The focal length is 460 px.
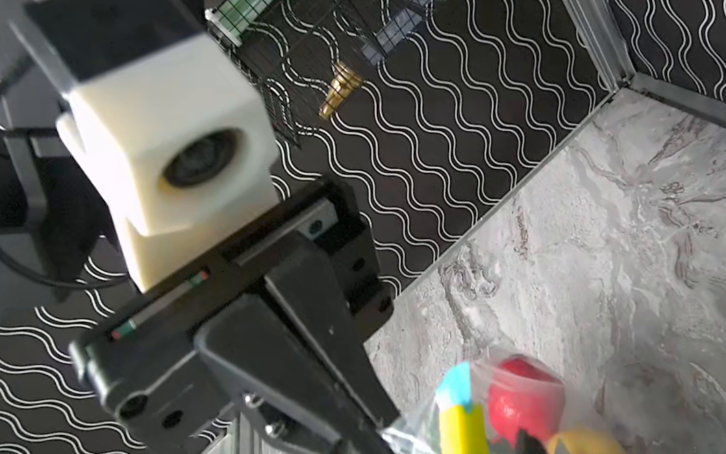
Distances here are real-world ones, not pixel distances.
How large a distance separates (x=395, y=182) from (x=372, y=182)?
0.107ft

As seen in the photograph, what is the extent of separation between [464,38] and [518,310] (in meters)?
0.331

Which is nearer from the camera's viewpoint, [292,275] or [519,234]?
[292,275]

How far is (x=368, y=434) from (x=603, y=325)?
380mm

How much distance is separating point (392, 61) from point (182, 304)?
18.89 inches

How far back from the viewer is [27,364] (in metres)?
0.662

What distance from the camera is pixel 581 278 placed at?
18.55 inches

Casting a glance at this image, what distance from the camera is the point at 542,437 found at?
0.099 meters

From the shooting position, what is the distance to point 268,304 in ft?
0.516

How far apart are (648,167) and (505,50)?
238 mm

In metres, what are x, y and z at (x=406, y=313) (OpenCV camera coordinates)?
(0.063, 0.111, 0.645)

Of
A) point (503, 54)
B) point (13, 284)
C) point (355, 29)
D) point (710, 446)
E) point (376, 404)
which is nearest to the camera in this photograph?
point (376, 404)

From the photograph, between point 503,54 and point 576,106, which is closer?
point 503,54

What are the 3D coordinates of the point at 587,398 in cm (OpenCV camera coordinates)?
(20.7, 14.7, 40.4)

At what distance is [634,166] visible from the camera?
0.497 m

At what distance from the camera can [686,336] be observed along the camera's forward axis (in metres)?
0.366

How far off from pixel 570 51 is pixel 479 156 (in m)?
0.191

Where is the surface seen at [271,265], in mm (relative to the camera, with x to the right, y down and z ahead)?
(-29, 11, 159)

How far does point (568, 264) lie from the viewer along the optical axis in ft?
1.619

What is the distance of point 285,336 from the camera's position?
0.147 meters

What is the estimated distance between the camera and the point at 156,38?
3.96 inches

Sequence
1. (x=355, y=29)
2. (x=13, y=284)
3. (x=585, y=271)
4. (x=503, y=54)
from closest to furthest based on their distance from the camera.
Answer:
(x=13, y=284) < (x=585, y=271) < (x=355, y=29) < (x=503, y=54)

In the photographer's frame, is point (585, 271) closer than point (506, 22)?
Yes
